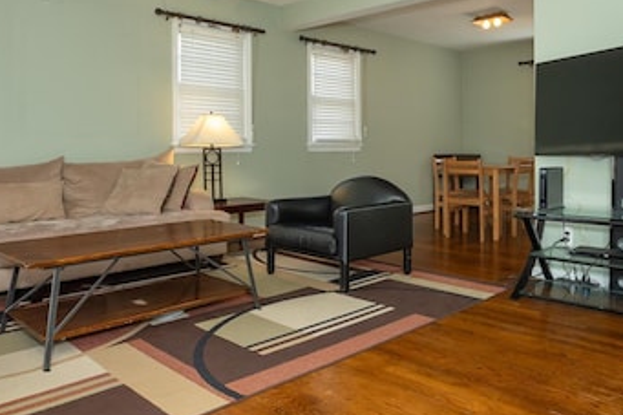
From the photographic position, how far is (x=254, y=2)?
226 inches

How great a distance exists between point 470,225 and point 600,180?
305 cm

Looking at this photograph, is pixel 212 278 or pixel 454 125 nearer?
pixel 212 278

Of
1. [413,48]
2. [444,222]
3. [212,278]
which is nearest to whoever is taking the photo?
[212,278]

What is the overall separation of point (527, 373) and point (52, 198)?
11.8 feet

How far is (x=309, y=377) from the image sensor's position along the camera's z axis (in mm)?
2460

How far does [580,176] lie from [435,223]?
9.79ft

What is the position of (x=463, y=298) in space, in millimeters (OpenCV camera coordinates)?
(1012, 592, 3521)

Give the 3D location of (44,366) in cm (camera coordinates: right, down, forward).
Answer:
(-117, 69, 270)

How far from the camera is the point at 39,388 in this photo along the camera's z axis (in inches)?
98.9

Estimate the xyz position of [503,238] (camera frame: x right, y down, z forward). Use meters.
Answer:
(2.05, 0.32, 5.55)

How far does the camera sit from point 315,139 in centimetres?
645

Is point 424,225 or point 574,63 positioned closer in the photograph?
point 574,63

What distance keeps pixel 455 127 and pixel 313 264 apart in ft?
15.0

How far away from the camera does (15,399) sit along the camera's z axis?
2.42 m

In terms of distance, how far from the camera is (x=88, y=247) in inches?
118

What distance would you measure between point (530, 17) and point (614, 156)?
357 centimetres

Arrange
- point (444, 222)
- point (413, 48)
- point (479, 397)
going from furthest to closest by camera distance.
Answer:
1. point (413, 48)
2. point (444, 222)
3. point (479, 397)

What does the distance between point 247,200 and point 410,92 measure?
3.29 m

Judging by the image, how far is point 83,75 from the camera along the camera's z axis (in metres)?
4.82

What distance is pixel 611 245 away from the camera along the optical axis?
326 cm

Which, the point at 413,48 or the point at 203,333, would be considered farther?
the point at 413,48

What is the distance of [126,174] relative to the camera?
4.72 metres
